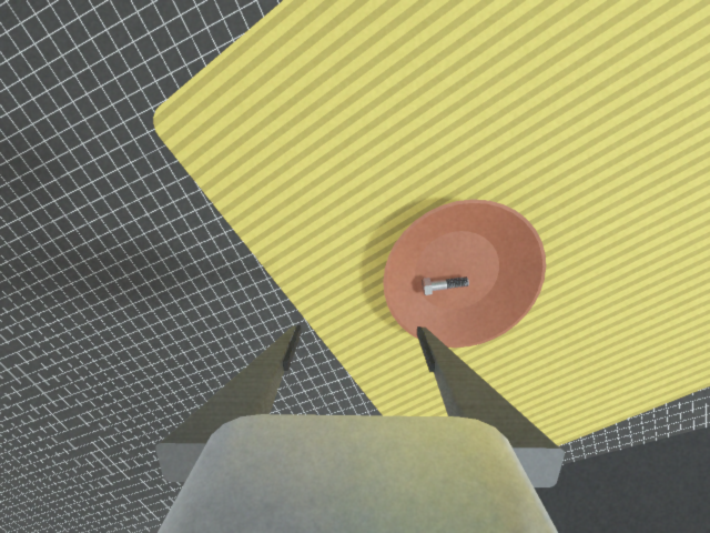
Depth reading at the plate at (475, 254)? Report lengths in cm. 28.6 cm
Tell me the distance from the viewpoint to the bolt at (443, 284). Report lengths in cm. 28.4 cm
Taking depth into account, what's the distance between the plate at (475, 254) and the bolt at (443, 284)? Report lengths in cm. 4.2 cm
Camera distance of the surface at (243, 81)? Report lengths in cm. 24.1 cm
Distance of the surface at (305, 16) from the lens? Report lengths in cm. 22.5 cm
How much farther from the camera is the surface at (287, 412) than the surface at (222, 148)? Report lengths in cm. 10.6 cm
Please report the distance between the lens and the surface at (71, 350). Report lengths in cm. 33.4 cm
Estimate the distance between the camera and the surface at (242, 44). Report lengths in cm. 23.2 cm
